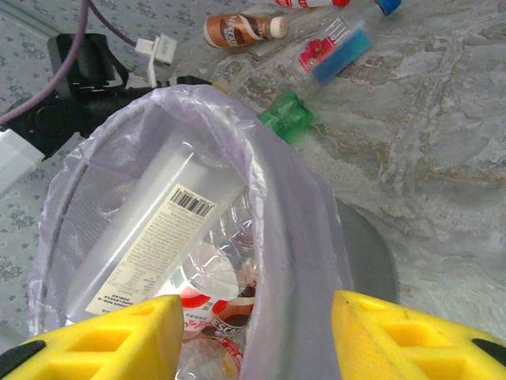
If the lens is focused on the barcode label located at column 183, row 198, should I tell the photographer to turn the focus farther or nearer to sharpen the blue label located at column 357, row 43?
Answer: Farther.
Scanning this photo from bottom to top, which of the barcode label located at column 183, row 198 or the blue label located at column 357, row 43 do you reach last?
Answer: The blue label.
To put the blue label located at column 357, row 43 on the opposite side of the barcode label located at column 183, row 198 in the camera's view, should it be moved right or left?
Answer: Left.
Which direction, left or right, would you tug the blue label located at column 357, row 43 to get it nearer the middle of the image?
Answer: Left.
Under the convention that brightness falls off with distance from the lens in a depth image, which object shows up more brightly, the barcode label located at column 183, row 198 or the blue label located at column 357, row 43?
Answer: The barcode label.
